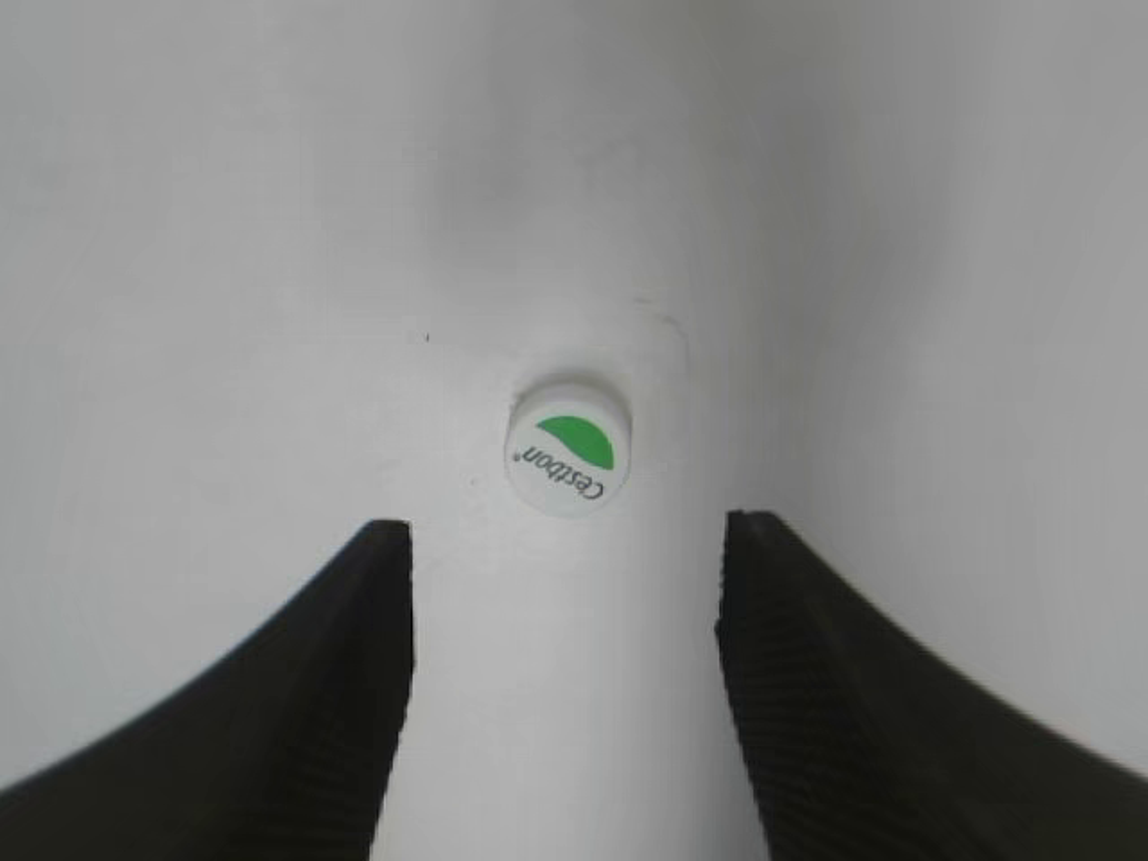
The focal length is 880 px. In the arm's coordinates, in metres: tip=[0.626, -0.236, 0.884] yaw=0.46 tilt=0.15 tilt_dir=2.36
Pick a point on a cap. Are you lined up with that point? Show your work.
Cap: pixel (569, 452)
Spot straight below the gripper: (581, 408)
Gap right in the image: about -0.002 m
Gap up in the image: about -0.011 m
Image right, in the arm's axes = (cos(yaw), sin(yaw)) = (cos(0.46), sin(0.46)) = (0.896, 0.444)
Image up, in the arm's axes = (-sin(yaw), cos(yaw)) = (-0.444, 0.896)
Move = gap right * image right + gap up * image up = -0.002 * (0.896, 0.444) + (-0.011) * (-0.444, 0.896) = (0.003, -0.011) m
Target = tip + move = (0.626, -0.236) + (0.003, -0.011) = (0.629, -0.247) m
Length of the move = sqrt(0.003^2 + (-0.011)^2) = 0.011 m
Lined up (within 0.02 m)? 0.011 < 0.02, so yes
